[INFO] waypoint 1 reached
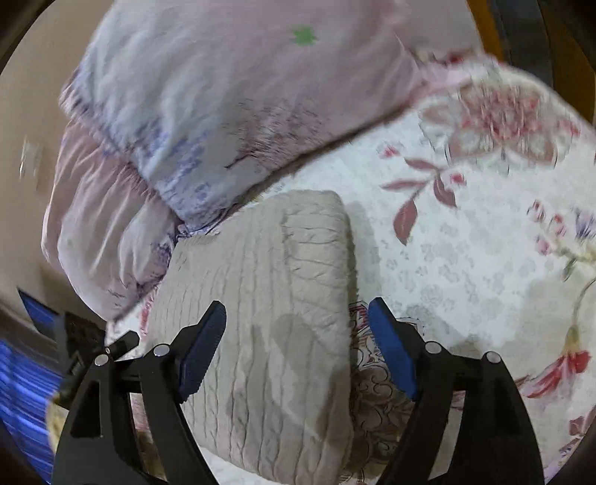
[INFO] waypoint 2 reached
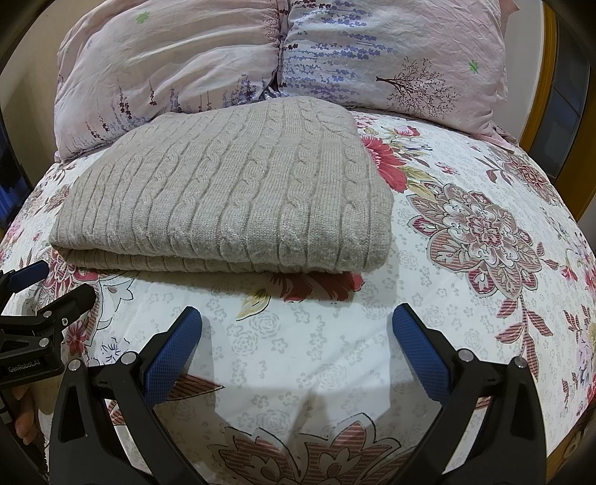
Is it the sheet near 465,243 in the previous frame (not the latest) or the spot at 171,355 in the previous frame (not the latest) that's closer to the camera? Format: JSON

{"value": "spot at 171,355 in the previous frame (not the latest)"}

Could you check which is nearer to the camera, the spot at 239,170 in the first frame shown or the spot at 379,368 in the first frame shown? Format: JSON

{"value": "spot at 379,368 in the first frame shown"}

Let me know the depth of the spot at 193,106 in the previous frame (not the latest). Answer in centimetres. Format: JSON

{"value_cm": 19.4}

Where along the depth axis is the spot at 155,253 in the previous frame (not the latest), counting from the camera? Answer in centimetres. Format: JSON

{"value_cm": 32.8}

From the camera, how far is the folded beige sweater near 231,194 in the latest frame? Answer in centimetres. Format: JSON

{"value_cm": 10.0}

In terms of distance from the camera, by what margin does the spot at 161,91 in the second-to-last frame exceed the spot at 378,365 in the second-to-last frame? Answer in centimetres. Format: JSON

{"value_cm": 5.9}

